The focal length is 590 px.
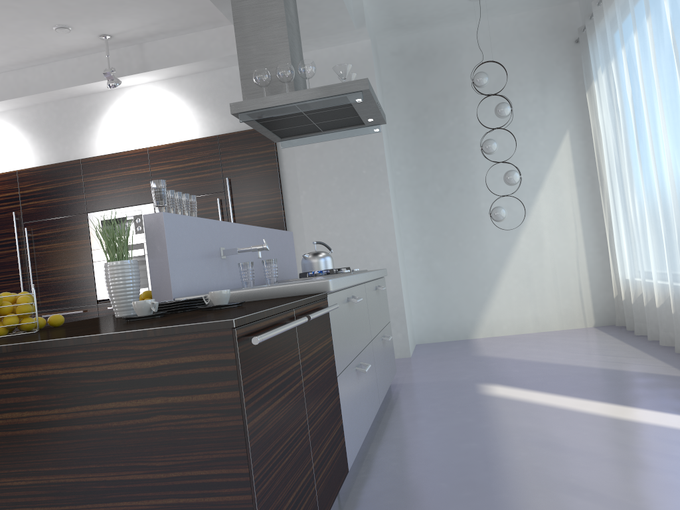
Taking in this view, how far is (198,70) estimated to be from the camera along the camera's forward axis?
20.3 ft

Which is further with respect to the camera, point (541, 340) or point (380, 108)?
point (541, 340)

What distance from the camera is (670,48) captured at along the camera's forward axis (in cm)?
402

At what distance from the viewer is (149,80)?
629 cm

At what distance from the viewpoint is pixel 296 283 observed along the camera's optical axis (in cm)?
254

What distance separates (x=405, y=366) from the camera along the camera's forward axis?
533 centimetres

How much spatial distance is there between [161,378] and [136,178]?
207 inches

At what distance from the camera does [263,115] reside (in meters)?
3.78

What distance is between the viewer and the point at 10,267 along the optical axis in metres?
6.60

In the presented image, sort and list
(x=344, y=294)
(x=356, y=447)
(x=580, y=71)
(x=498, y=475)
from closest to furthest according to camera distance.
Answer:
(x=498, y=475)
(x=356, y=447)
(x=344, y=294)
(x=580, y=71)

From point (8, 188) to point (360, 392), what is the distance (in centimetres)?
546

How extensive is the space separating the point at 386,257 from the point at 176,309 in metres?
3.79

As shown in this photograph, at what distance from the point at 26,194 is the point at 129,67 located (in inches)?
74.1

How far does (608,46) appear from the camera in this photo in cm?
533

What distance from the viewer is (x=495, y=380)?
14.1ft

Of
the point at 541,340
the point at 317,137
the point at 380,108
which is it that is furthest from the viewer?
the point at 541,340

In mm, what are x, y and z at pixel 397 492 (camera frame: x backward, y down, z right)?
(-2436, 982, 238)

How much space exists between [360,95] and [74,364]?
2.62 m

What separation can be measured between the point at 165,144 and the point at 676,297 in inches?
195

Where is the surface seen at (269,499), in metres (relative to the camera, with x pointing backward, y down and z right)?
(-1.52, 0.63, -0.18)

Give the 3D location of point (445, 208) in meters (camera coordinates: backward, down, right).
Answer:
(-6.61, -0.53, 1.18)

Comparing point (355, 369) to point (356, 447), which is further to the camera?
point (355, 369)

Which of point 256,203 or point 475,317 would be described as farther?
point 475,317
